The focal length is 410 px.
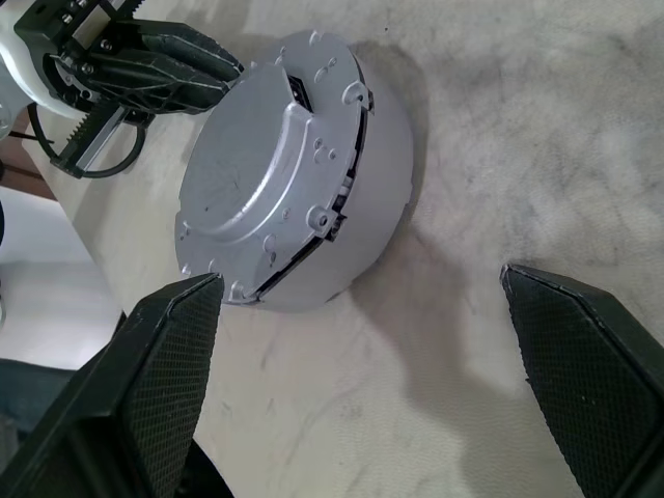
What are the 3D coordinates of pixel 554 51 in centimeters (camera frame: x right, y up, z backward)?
(6.1, 5.3, -10.9)

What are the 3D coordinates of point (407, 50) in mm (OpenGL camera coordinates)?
(28, 71, -145)

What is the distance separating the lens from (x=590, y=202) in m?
0.096

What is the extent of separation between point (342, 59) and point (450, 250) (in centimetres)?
6.3

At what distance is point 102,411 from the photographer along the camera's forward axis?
0.054 m

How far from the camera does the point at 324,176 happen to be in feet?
0.362

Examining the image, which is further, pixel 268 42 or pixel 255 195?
pixel 268 42

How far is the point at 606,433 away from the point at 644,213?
5.1cm

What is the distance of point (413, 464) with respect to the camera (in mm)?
111

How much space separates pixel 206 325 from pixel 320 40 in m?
0.095

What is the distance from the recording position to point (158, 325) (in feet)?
0.224

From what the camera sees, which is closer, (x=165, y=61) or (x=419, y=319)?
(x=419, y=319)

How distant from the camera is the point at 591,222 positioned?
9.5cm

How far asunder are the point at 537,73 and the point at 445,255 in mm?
56

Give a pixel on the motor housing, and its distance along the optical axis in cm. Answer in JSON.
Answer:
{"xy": [375, 157], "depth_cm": 11.2}

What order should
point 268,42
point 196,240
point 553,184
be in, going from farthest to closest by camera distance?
1. point 268,42
2. point 196,240
3. point 553,184

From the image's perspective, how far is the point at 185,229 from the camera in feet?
0.491

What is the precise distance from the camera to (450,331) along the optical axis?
111 millimetres
